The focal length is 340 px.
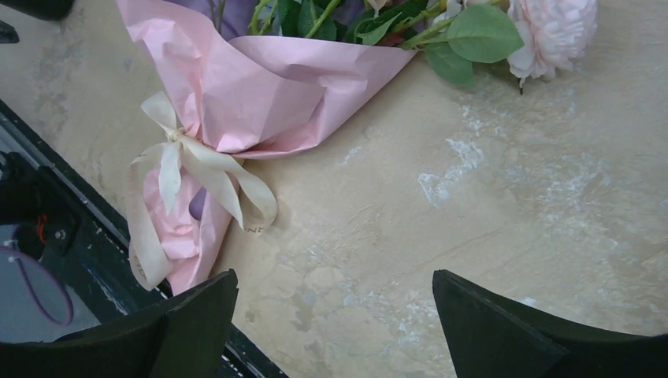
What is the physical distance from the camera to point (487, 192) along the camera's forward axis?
27.1cm

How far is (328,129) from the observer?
291 millimetres

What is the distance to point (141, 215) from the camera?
375 millimetres

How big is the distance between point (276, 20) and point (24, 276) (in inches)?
23.63

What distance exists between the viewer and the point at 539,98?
254mm

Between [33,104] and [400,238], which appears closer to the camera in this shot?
[400,238]

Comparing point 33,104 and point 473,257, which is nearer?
point 473,257

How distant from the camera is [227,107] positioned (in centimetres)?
26.8

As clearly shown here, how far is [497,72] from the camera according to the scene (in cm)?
26.5

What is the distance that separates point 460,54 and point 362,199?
5.68 inches

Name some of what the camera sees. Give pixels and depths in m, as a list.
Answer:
- pink paper (260, 87): 0.250 m

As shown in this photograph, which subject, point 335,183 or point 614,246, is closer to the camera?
point 614,246

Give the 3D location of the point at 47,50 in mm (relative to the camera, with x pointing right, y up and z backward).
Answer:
(-440, 215, -508)

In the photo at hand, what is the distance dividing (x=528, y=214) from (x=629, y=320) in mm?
96

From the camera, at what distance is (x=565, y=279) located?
25.1 centimetres

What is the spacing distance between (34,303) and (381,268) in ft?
1.906

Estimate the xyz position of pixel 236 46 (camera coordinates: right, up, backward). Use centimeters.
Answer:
(-8.1, 11.4, -26.6)

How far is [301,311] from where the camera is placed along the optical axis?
1.135 ft
